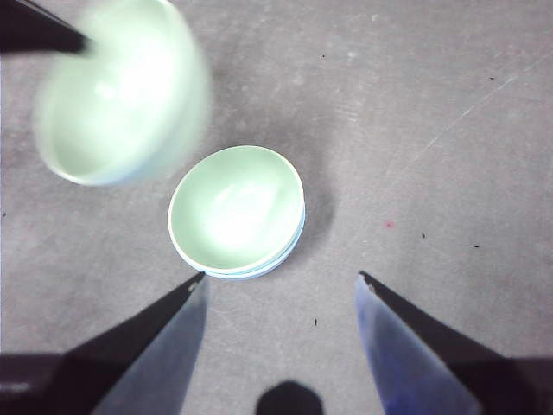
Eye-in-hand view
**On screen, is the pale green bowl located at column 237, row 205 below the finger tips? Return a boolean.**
False

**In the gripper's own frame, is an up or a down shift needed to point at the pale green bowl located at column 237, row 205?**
Down

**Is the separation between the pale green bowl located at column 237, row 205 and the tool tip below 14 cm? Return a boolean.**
False

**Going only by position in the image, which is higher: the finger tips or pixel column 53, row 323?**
The finger tips

